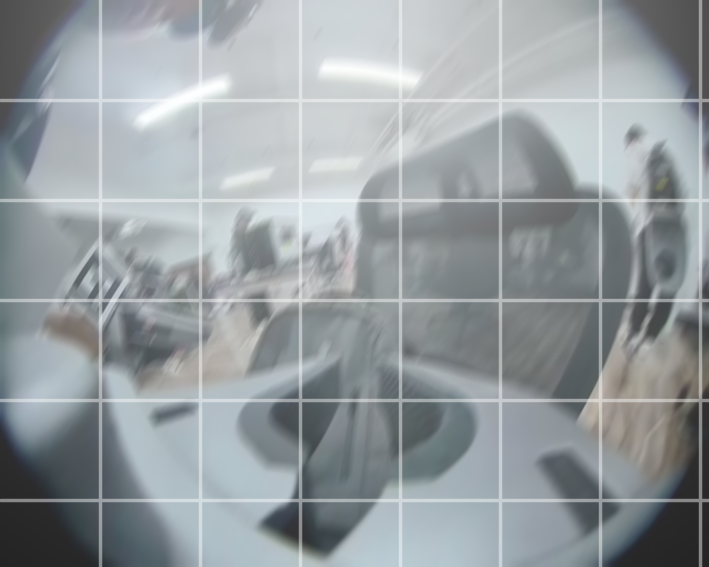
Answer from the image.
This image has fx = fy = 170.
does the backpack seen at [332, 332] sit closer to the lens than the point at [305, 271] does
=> yes
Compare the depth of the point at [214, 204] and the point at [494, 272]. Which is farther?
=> That would be the point at [214, 204].
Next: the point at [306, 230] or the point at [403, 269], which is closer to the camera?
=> The point at [403, 269] is nearer the lens.
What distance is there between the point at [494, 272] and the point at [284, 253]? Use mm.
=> Somewhere around 1730 mm.
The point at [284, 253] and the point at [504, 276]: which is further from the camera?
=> The point at [284, 253] is further.
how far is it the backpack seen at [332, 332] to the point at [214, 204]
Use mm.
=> That's roughly 5973 mm.
